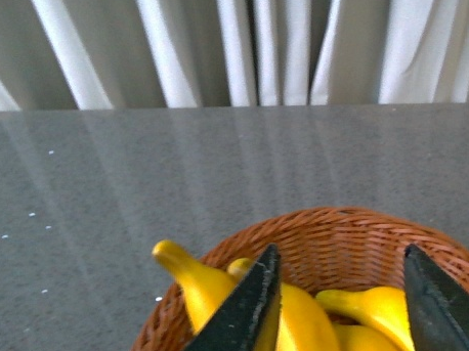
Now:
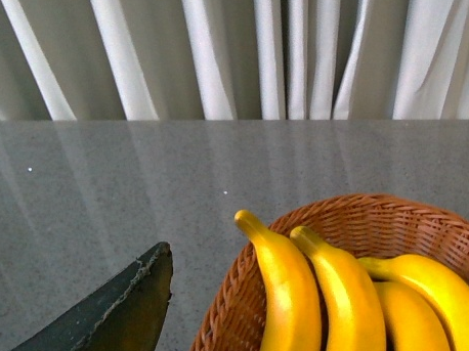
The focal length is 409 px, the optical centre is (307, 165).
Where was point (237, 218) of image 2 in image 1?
[154, 252]
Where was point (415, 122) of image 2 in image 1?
[403, 106]
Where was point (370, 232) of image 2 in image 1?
[338, 255]
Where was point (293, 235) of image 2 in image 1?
[231, 271]
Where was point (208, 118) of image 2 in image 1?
[169, 105]
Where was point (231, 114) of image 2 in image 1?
[195, 100]
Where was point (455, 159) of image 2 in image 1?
[448, 151]
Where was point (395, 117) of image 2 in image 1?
[381, 100]
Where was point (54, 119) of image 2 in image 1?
out of view
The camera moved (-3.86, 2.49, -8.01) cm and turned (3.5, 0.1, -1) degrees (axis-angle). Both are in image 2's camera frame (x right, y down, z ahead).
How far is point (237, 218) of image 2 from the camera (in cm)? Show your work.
In image 1: (154, 252)
Lens distortion: small
Corrected for the turn = (154, 252) rotated by (-3.5, -0.1, 1) degrees = (149, 276)
Parallax in x = 149 - 237 = -88 px
Pixels from centre = 149 - 307 = -158 px
Depth = (focal length * move right - pixels from centre * move ahead) / parallax = (409 * (-3.86) - (-158) * (-8.01)) / (-88) = (-1578.74 - 1265.58) / (-88) = -2844.32 / (-88) = 32.3 cm
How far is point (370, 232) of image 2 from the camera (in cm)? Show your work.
In image 1: (338, 255)
Lens distortion: small
Corrected for the turn = (338, 255) rotated by (-3.5, -0.1, 1) degrees = (336, 282)
Parallax in y = 282 - 232 = 50 px
Pixels from centre = 282 - 165 = 117 px
Depth = (focal length * move down - pixels from centre * move ahead) / parallax = (409 * 2.49 - 117 * (-8.01)) / 50 = (1018.41 - (-937.17)) / 50 = 1955.58 / 50 = 39.1 cm
